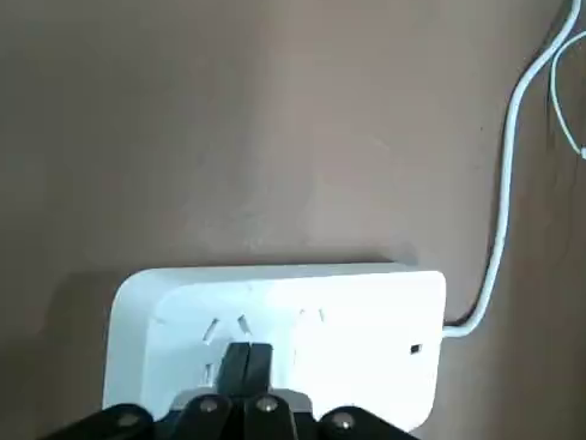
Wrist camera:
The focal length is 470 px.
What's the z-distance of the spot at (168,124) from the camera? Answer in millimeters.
around 166 mm
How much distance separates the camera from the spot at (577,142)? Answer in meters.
around 0.518 m
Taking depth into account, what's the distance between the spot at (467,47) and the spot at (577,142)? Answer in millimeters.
around 276 mm
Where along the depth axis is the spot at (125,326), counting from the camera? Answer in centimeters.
around 14.4 cm
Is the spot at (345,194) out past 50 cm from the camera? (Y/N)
N
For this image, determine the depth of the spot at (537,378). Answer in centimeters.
around 49.3 cm
